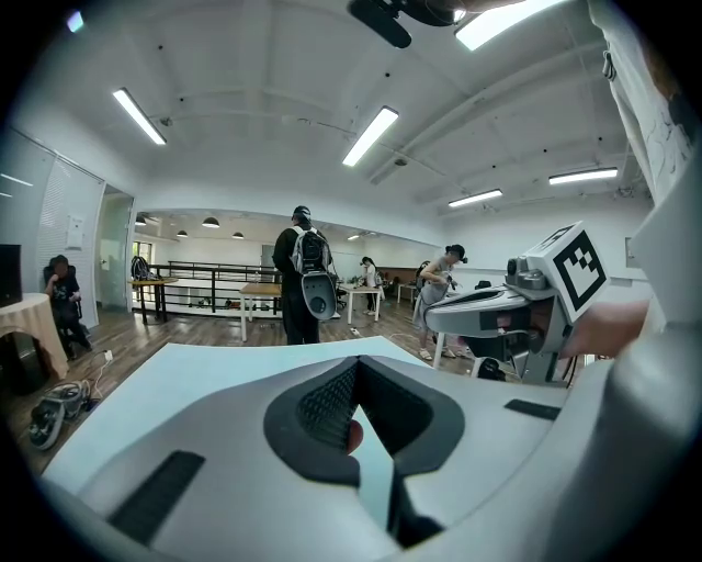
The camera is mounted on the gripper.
which of point (340, 194) and point (491, 167) does the camera see from farther away
Point (340, 194)
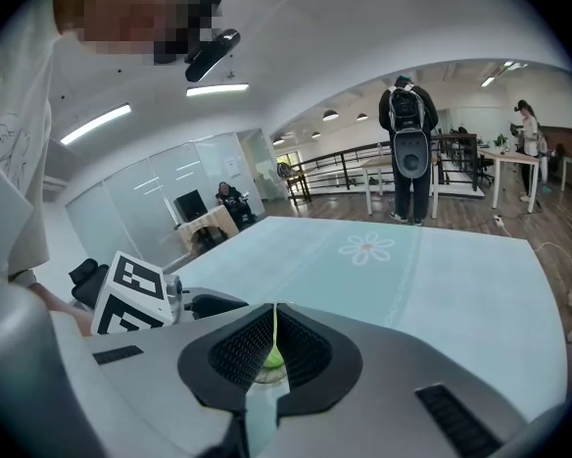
which of point (374, 200) and point (374, 271) does the camera see from farther away
Point (374, 200)
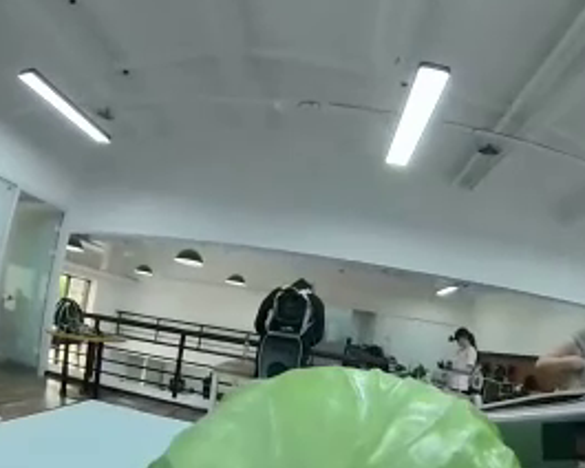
which of point (160, 407) and point (572, 67) does the camera see from farther away
Point (160, 407)
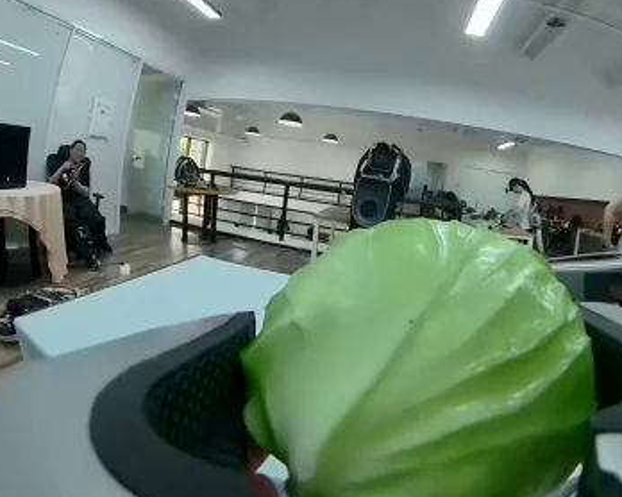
which of point (158, 240) and point (310, 133) does the camera see from farther away
Point (310, 133)
